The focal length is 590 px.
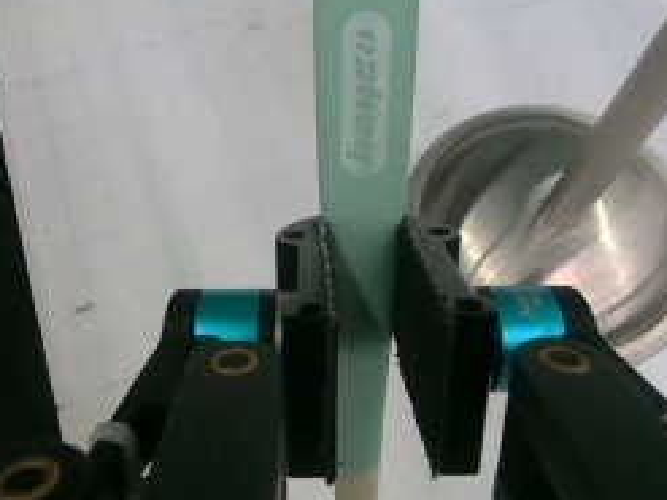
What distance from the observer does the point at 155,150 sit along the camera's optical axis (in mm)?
323

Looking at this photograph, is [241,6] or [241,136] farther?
[241,6]

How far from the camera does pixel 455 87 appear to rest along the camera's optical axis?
13.31 inches

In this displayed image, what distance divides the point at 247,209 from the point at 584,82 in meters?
0.204

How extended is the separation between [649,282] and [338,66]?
25.0 centimetres

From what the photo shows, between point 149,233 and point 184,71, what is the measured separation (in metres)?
0.108

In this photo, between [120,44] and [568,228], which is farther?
[120,44]

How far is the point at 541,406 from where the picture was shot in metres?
0.063

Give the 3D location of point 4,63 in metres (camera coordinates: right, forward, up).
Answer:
(-0.205, 0.351, 0.116)

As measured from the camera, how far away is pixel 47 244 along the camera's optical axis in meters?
0.299

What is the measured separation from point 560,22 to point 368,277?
1.038ft

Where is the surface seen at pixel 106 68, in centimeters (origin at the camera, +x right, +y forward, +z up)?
(-13.8, 34.8, 11.0)

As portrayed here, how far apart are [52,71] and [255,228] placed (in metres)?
0.170

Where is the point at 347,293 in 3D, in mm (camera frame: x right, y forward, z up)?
(2, 109, -8)

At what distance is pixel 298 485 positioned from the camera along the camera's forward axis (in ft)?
0.829

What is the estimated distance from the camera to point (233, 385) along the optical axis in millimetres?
64

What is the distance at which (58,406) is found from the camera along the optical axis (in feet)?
0.868

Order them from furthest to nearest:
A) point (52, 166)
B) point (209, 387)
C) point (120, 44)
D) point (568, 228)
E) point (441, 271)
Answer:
1. point (120, 44)
2. point (52, 166)
3. point (568, 228)
4. point (441, 271)
5. point (209, 387)

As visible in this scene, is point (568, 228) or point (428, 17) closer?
point (568, 228)

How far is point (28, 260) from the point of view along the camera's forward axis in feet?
0.970

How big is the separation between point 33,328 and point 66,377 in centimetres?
11.9

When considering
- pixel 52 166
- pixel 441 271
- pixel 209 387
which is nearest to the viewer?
pixel 209 387

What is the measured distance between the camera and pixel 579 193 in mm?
256
